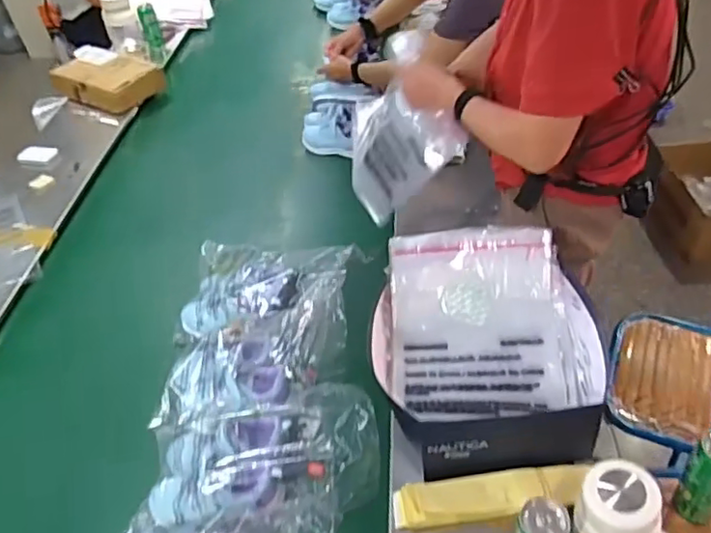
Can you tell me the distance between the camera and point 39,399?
110.7 centimetres

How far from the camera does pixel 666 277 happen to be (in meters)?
1.797

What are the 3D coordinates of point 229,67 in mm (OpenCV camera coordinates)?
(-442, -700, 2139)

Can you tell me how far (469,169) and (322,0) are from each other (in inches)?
40.49

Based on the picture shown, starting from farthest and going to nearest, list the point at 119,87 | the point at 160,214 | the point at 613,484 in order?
the point at 119,87
the point at 160,214
the point at 613,484

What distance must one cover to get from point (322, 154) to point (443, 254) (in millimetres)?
620

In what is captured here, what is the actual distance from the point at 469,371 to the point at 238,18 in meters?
1.925

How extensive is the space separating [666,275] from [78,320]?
159.9 cm

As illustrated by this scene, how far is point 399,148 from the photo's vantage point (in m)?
1.139

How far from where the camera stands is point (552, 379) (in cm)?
89.0

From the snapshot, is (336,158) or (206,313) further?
(336,158)

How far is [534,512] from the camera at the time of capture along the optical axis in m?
0.666

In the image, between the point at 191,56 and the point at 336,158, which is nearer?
the point at 336,158

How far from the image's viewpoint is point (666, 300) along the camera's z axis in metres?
1.798

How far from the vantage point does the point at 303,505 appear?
84.6 cm

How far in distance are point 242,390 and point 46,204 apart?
2.598 feet

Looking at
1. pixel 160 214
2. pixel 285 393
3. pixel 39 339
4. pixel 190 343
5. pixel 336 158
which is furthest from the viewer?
pixel 336 158

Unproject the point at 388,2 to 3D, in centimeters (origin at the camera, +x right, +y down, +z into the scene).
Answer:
(8.8, -69.1, 158.1)

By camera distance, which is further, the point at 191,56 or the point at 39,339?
the point at 191,56

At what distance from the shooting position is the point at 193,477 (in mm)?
849

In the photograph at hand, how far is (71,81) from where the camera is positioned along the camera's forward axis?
1.694 meters

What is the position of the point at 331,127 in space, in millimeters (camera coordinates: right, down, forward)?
(-57, -339, 1483)

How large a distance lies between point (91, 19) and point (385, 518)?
2.120 metres
